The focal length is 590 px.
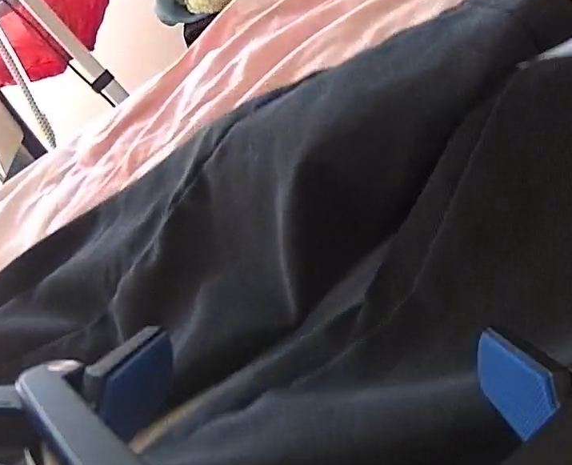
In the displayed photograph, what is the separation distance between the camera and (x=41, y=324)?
1.335 feet

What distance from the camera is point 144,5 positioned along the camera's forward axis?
180.8 cm

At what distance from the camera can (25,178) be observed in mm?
717

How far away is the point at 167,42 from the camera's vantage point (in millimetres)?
1879

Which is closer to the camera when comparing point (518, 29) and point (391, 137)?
point (518, 29)

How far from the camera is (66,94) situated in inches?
64.32

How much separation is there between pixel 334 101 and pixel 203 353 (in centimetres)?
14.8

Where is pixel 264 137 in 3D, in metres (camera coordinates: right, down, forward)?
(-0.012, -0.050, 0.311)

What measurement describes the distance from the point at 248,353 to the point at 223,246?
0.067 m

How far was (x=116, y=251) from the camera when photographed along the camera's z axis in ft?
1.339

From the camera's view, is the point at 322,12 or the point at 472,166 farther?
the point at 322,12

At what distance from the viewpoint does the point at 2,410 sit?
8.1 centimetres

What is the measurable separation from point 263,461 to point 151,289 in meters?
0.179

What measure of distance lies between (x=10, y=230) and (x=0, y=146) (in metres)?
0.730

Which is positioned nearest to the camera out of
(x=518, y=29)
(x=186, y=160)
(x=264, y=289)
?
(x=518, y=29)

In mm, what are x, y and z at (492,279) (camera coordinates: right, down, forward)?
(82, 20, 228)

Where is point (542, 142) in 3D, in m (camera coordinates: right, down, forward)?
(0.101, -0.035, 0.217)

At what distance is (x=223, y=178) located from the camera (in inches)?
13.37

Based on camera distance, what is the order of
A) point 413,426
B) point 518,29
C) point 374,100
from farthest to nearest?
point 374,100 → point 518,29 → point 413,426

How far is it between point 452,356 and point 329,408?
0.169 feet

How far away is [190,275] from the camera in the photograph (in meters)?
0.351

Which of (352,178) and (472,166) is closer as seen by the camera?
(472,166)

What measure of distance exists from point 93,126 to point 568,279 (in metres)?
0.620
